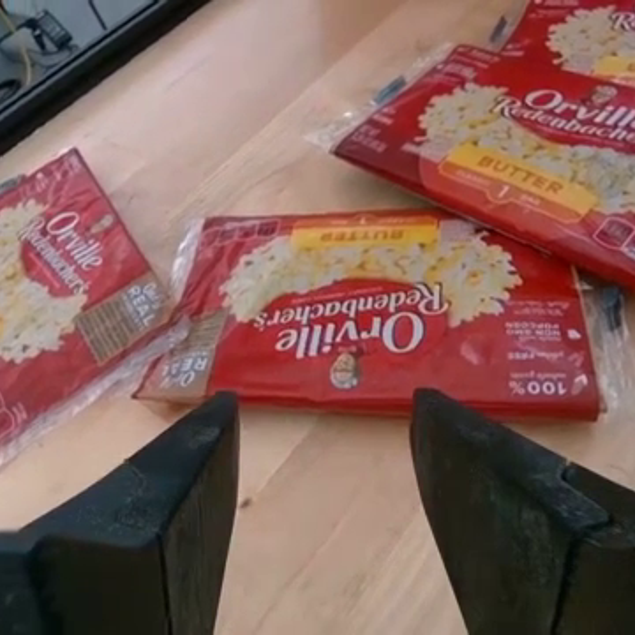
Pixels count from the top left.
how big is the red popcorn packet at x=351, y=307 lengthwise about 0.169 m
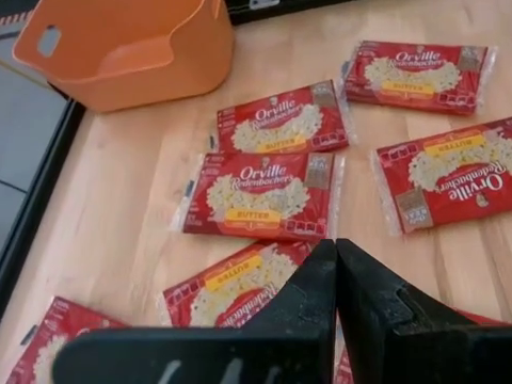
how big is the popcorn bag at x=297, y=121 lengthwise about 0.180 m
